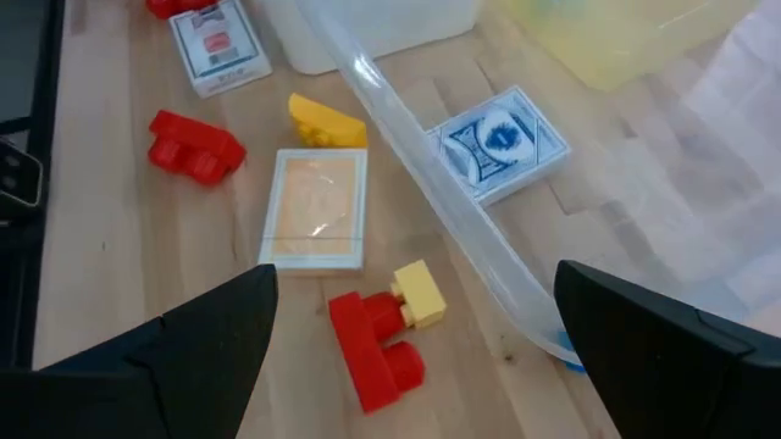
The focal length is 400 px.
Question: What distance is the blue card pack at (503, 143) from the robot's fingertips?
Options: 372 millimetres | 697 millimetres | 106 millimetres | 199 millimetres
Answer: 199 millimetres

